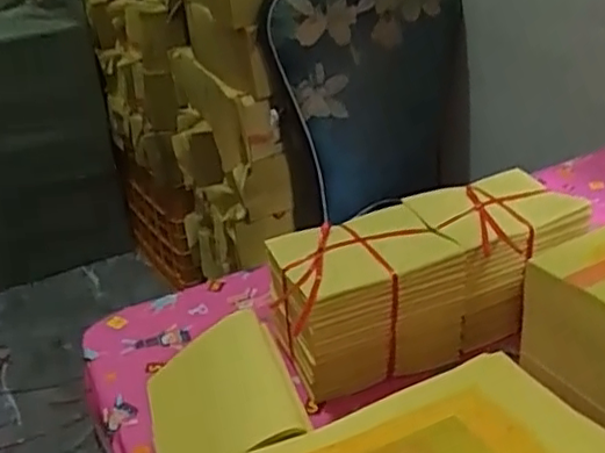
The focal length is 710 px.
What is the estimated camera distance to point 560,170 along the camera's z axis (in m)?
1.037

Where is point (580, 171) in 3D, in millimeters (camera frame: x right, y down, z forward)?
(406, -81, 1038)

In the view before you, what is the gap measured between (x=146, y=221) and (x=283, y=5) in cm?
123.3

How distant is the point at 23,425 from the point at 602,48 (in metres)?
1.656

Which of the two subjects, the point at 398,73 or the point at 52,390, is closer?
the point at 398,73

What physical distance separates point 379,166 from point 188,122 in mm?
462

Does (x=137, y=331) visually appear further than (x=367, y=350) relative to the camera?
Yes

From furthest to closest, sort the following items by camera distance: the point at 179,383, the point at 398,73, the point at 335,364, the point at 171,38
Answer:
the point at 171,38 → the point at 398,73 → the point at 179,383 → the point at 335,364

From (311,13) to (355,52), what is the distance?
0.123 m

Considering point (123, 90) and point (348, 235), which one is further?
point (123, 90)

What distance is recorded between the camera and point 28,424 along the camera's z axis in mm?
1750

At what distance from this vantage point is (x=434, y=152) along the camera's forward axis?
170.0 cm

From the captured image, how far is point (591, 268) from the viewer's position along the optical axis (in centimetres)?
57.1

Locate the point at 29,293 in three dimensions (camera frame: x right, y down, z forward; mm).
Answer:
(-816, 199, 2144)

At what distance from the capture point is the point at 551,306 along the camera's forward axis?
0.599 meters

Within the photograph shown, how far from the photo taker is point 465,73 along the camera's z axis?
1.558 metres

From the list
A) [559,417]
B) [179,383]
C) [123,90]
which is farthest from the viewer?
[123,90]

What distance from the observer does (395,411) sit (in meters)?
0.510

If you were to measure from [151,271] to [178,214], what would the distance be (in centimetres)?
32.2

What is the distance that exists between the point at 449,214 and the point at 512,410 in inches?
10.12

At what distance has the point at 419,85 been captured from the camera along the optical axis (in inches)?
58.53

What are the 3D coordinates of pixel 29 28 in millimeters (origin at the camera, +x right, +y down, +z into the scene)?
(-866, -628, 2267)

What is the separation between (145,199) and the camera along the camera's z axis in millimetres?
2228
